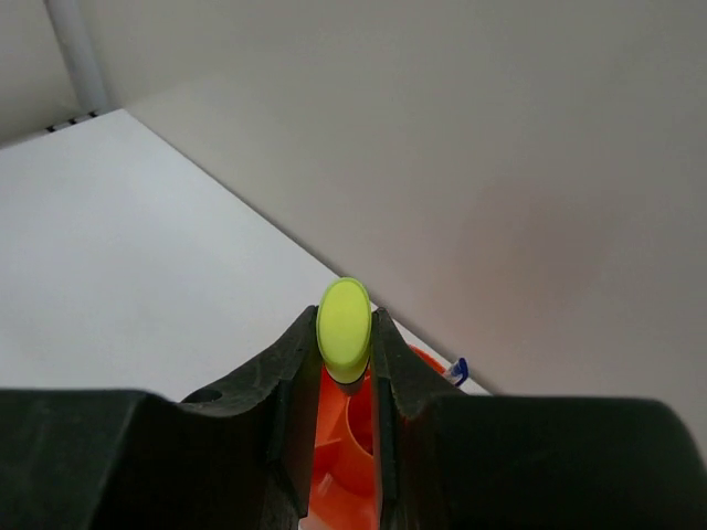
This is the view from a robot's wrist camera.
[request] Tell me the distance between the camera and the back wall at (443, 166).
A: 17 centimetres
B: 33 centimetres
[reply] B
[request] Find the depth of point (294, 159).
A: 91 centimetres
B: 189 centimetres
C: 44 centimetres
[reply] C
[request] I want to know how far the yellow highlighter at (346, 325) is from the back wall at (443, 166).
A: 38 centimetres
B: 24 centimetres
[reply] B
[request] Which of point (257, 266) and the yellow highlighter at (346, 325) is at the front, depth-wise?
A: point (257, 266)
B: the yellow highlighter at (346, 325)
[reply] B
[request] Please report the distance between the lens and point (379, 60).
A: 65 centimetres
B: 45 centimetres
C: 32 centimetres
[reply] C
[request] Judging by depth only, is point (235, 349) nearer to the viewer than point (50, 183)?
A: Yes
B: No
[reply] A
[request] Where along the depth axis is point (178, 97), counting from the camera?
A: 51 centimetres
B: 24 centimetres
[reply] A
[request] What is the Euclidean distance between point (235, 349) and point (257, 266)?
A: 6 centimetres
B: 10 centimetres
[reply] B
